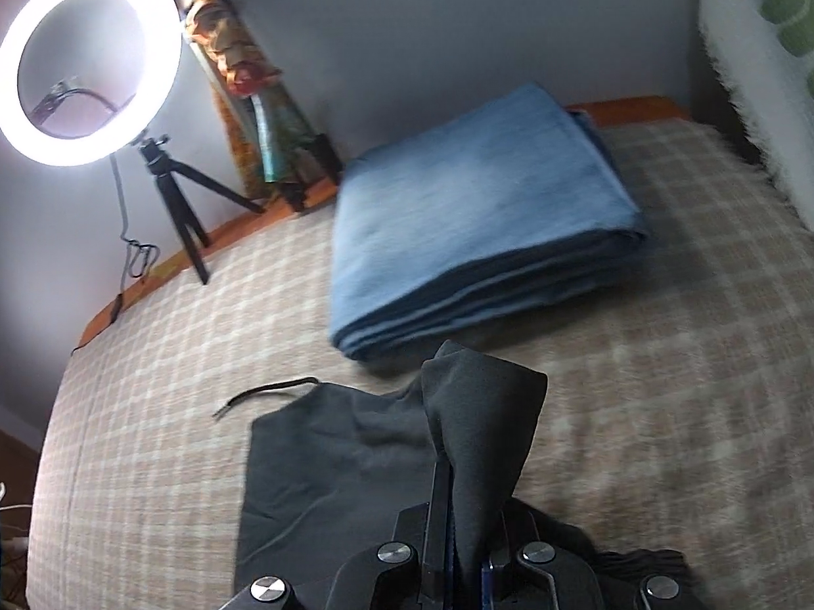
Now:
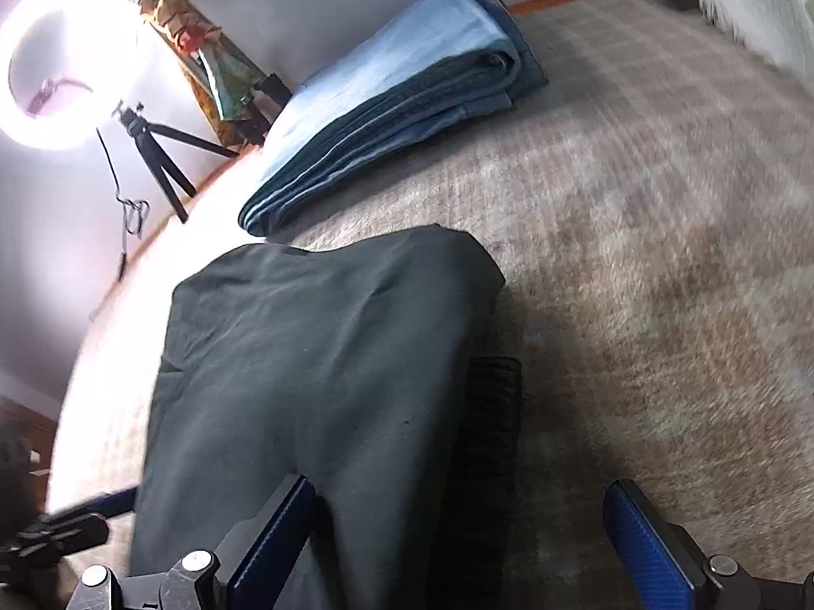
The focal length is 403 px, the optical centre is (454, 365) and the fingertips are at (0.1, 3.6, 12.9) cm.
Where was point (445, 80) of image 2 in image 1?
[583, 248]
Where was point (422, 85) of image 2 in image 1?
[562, 248]
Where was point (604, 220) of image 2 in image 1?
[717, 428]
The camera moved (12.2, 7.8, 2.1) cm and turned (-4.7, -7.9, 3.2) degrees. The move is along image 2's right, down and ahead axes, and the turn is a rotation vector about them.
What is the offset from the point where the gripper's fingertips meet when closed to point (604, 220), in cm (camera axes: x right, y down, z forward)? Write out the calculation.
Same point in image 1: (717, 428)
Lens distortion: too large to triangulate
Depth ≈ 16.4 cm
Right of the camera ≈ 6.8 cm
Down from the camera ≈ -6.5 cm
From the fingertips = (right, down, depth) - fingertips = (6.8, -6.5, 16.4) - (0.1, 3.6, 12.9) = (6.7, -10.1, 3.5) cm
Between the fingers? no
